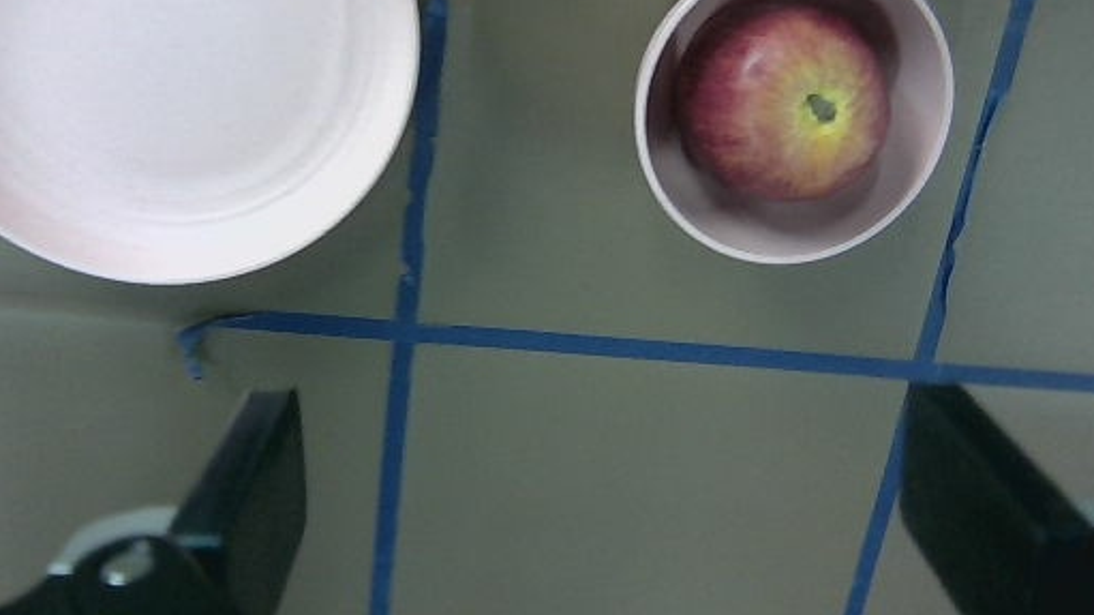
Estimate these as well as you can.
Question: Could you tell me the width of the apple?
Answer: about 76 millimetres

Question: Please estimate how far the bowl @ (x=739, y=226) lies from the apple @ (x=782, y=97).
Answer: about 62 millimetres

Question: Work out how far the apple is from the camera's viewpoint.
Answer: about 353 millimetres

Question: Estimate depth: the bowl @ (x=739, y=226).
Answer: about 393 millimetres

